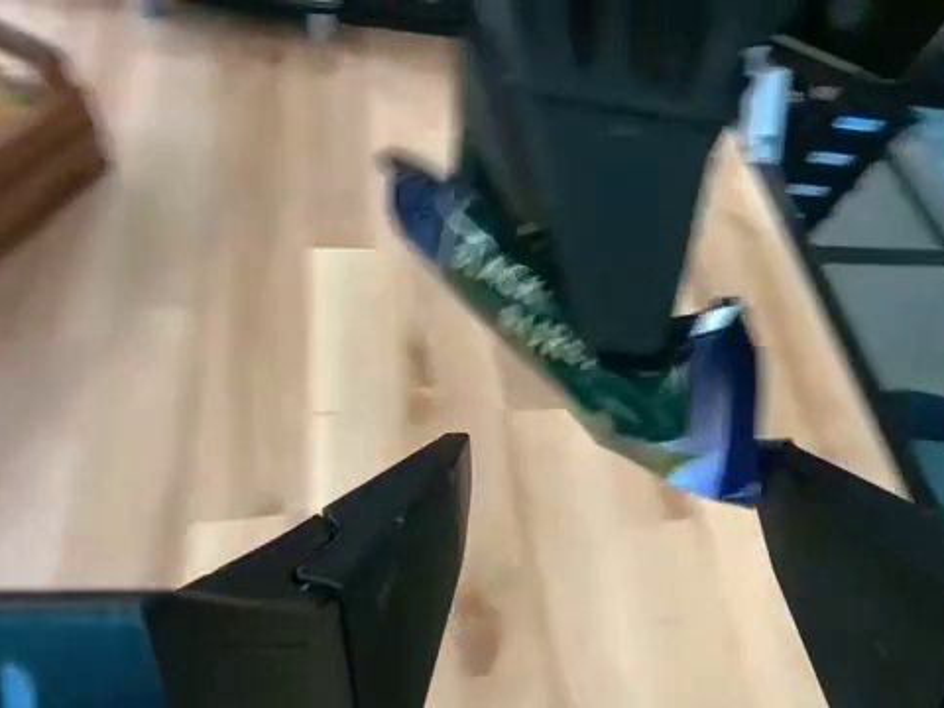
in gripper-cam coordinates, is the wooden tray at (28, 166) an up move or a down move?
Up
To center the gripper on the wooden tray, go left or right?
Left
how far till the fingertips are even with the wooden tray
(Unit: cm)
19.5 centimetres
